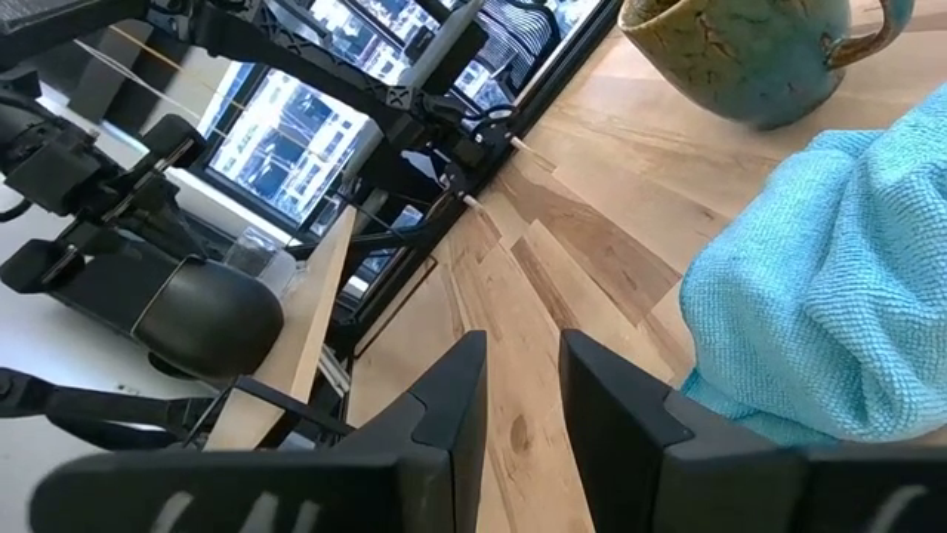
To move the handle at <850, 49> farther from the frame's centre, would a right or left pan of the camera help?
left
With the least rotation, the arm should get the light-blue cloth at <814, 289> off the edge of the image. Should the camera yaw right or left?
left
